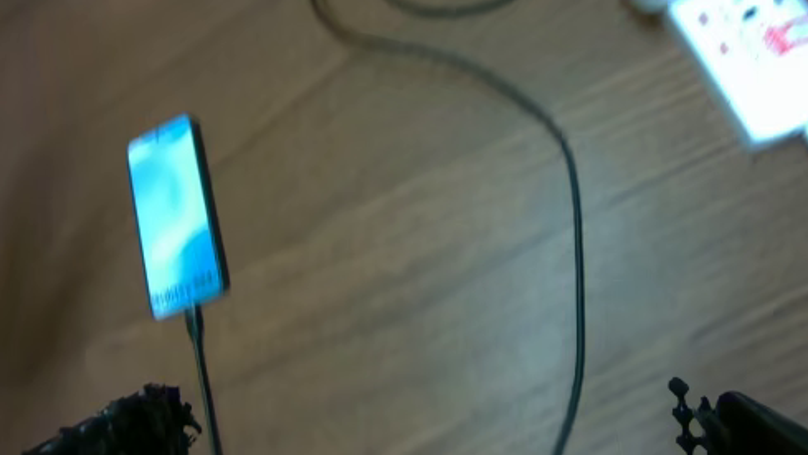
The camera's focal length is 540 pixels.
### How far must the end effector move forward until its tips are level with the phone located at 185,272? Tell me briefly.
The phone located at 185,272: 298 millimeters.

### is the phone located at 185,272 more right than the gripper fingers
No.

